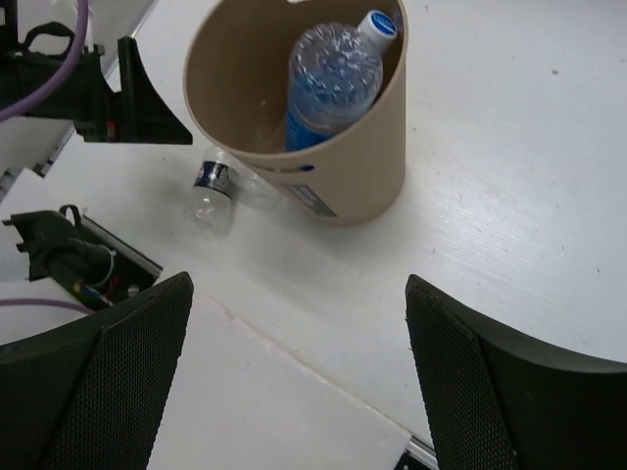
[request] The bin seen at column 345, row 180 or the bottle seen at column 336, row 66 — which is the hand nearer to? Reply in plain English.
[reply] The bottle.
